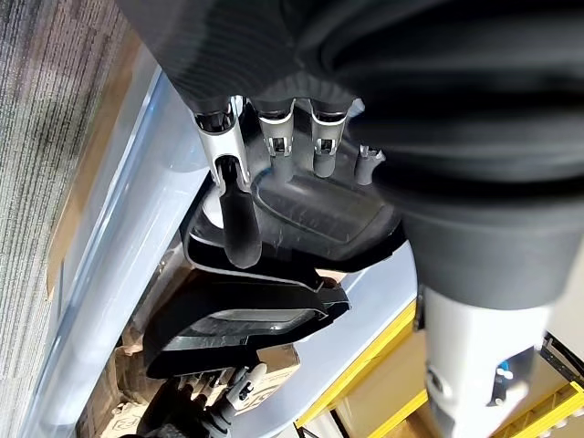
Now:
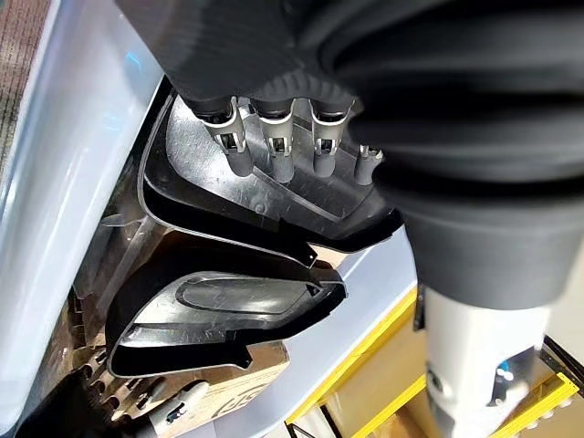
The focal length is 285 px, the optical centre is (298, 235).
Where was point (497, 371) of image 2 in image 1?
on the gripper
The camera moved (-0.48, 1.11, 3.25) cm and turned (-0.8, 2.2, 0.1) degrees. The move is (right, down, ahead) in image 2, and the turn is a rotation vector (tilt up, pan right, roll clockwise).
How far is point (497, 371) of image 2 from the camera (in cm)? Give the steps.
In image 1: it moves with the camera, so can't triangulate
Depth by eye ≈ 7.0 cm
